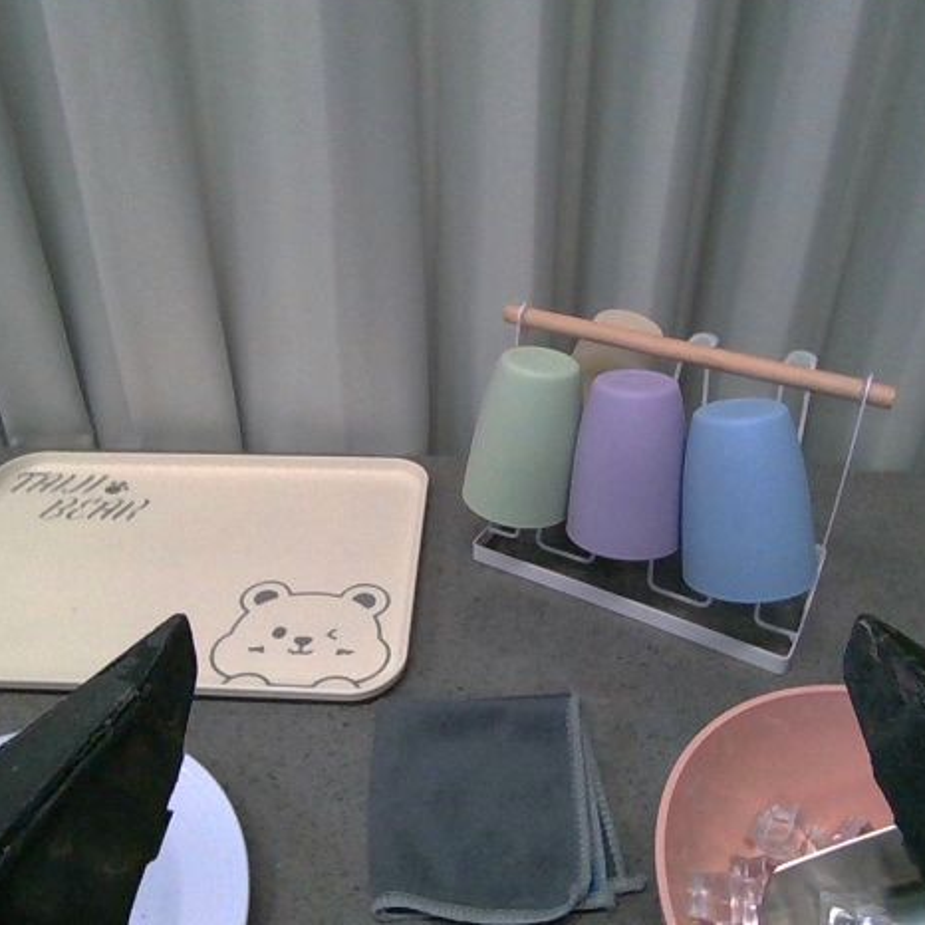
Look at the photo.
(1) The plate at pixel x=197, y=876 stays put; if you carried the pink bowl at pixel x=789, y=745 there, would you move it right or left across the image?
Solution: left
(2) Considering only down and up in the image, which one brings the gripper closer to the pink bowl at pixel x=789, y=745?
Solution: down
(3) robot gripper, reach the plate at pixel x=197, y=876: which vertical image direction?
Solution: down
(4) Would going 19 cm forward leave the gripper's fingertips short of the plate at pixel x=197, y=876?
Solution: no
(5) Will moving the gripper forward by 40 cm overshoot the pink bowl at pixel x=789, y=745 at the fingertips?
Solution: yes
